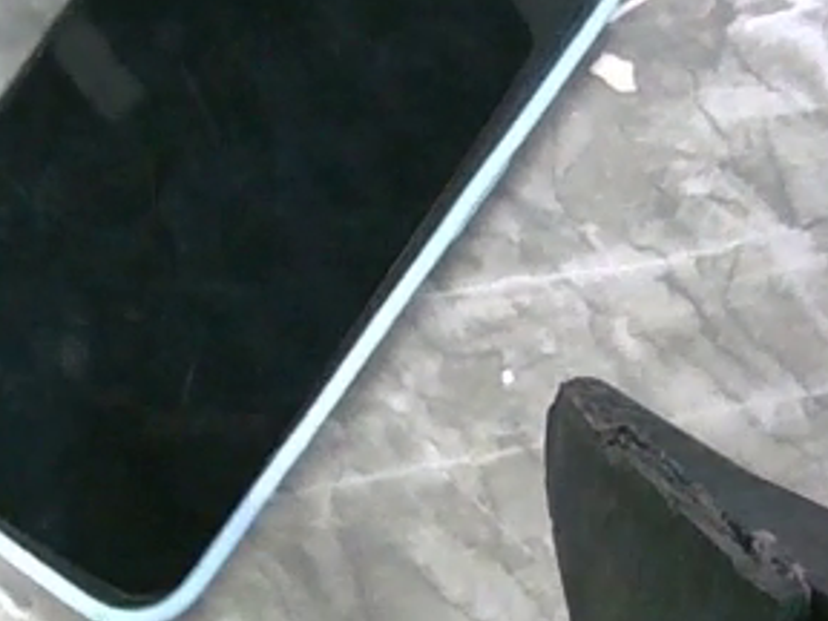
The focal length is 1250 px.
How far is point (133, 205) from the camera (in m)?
0.210
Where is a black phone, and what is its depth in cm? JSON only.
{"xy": [219, 179], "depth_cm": 21.2}
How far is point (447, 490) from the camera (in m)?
0.216
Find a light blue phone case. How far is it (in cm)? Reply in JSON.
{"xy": [136, 619], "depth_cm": 19.9}
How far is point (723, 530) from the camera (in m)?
0.094
